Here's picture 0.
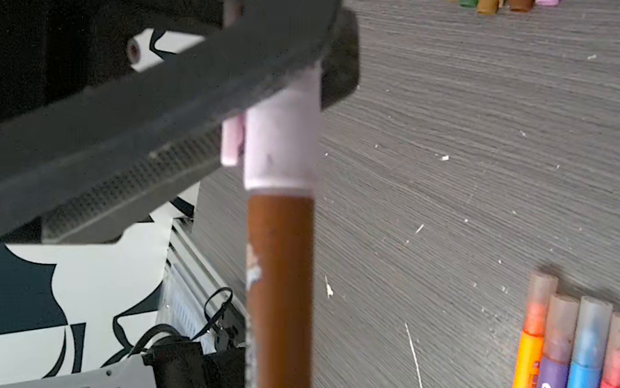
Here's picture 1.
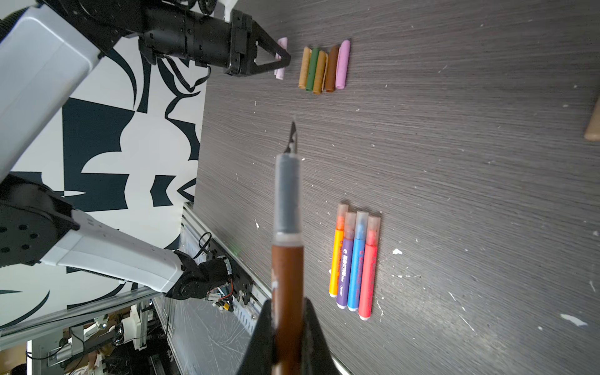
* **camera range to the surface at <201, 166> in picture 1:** 63.9 centimeters
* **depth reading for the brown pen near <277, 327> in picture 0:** 7.8 centimeters
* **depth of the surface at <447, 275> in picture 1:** 23.0 centimeters
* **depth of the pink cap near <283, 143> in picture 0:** 7.9 centimeters
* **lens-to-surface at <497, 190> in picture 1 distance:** 20.2 centimeters
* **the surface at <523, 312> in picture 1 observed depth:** 19.3 centimeters
